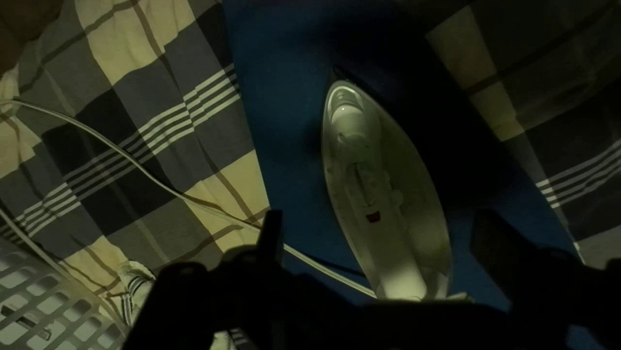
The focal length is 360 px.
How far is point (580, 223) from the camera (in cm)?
40.6
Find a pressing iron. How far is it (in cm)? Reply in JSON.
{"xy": [422, 194], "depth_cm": 36.7}
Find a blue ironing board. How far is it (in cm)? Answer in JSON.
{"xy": [291, 127], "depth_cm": 41.3}
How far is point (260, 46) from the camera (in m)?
0.392
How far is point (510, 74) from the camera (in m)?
0.370
